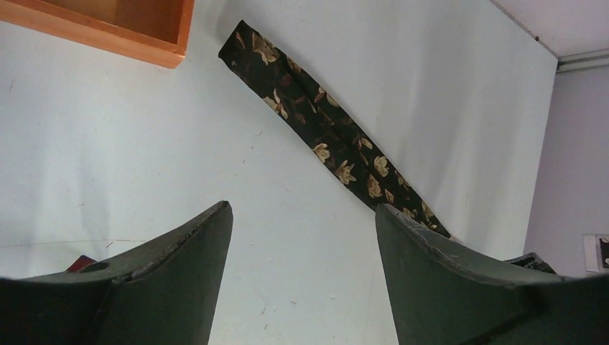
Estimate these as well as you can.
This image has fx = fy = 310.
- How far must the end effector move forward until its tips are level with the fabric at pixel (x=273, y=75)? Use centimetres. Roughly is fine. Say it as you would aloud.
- Fifteen centimetres
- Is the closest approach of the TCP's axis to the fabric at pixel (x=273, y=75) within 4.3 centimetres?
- Yes
